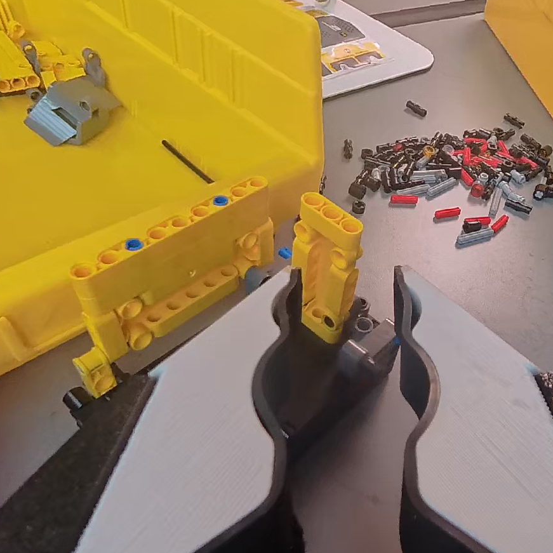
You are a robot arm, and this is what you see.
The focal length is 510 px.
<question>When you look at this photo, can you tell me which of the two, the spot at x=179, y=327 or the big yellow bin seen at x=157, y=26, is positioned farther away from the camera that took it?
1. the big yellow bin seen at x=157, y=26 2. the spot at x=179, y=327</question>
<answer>1</answer>
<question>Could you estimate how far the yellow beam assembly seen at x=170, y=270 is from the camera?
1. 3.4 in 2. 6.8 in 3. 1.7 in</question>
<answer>2</answer>
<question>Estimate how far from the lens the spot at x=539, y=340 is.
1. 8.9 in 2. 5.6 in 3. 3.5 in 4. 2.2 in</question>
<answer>1</answer>
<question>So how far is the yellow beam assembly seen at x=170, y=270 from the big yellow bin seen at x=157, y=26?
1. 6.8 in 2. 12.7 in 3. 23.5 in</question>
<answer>1</answer>
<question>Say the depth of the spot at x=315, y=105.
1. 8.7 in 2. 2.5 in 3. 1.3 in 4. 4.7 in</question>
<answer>1</answer>
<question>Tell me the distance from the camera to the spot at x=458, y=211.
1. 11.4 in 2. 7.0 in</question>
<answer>1</answer>
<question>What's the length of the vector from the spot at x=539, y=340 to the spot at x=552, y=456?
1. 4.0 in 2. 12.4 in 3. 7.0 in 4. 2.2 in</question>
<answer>3</answer>
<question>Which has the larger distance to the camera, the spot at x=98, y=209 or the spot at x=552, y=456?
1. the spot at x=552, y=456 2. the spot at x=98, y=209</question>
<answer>2</answer>
